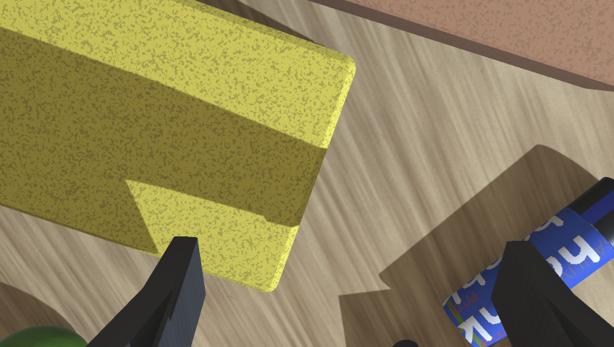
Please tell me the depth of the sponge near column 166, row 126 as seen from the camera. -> I'd estimate 12.2 centimetres.
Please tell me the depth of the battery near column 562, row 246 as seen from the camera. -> I'd estimate 14.4 centimetres.
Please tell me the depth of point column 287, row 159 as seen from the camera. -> I'd estimate 12.3 centimetres.
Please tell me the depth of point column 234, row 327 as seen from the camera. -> I'd estimate 17.7 centimetres.
